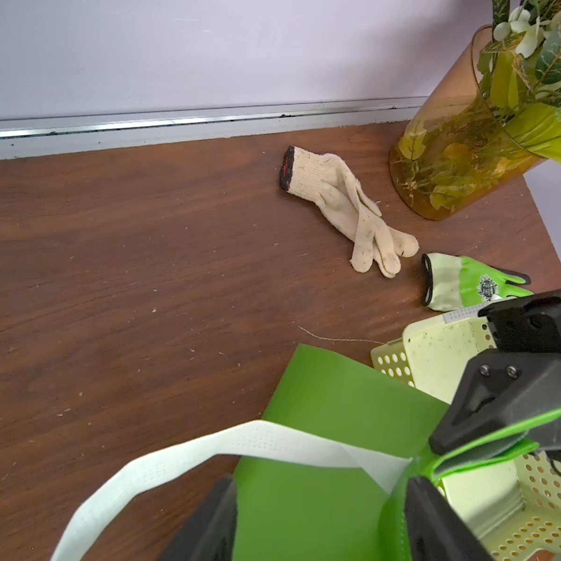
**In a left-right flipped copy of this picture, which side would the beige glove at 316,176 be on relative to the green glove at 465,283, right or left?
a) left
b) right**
b) right

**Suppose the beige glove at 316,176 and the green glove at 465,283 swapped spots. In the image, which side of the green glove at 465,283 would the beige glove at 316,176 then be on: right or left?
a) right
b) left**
a) right

